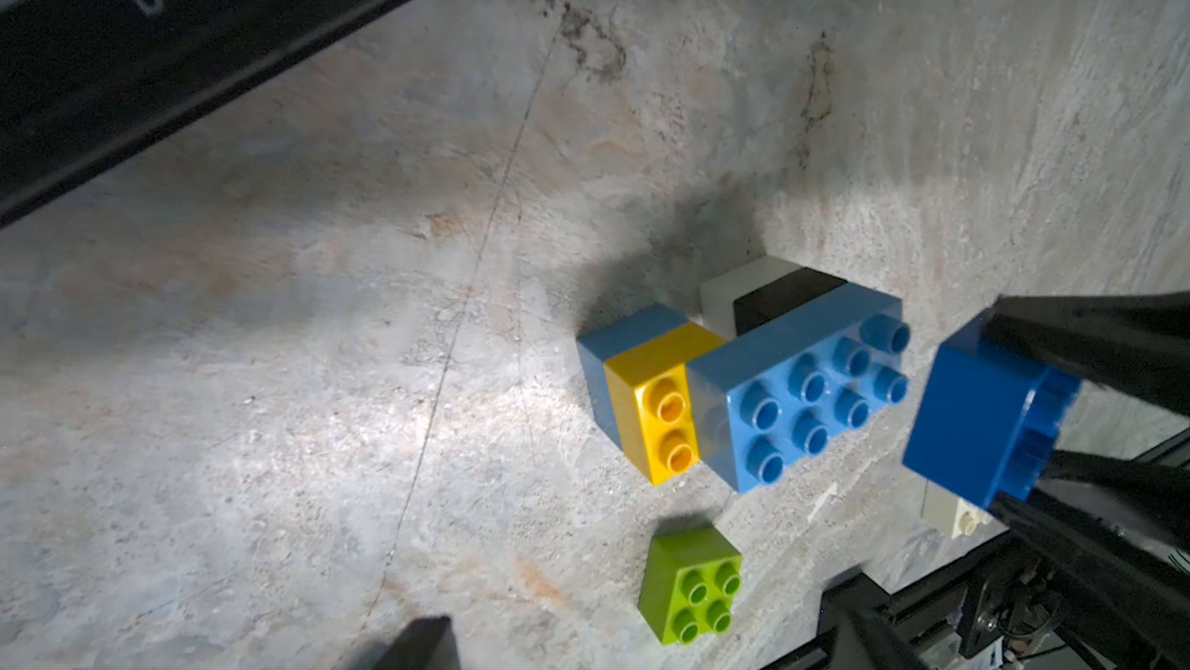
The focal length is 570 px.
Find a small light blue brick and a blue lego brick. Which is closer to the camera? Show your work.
Small light blue brick: pixel (650, 321), depth ≈ 17.9 cm
Blue lego brick: pixel (997, 398), depth ≈ 12.4 cm
Compare the depths: 12.4 < 17.9
Closer to the camera: blue lego brick
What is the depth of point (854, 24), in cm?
19.7
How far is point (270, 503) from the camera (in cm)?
14.7
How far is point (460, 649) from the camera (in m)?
0.19
